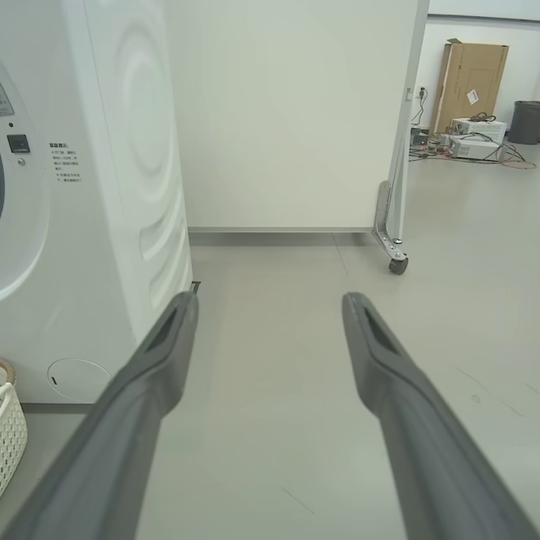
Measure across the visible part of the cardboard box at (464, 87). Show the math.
Physical size: about 46.0 cm
Endpoints: (439, 83), (497, 94)
Size in pixels = sqrt((497 - 439)^2 + (94 - 83)^2) = 59 px
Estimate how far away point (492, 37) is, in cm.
257.1
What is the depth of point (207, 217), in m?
1.166
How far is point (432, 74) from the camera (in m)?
2.735
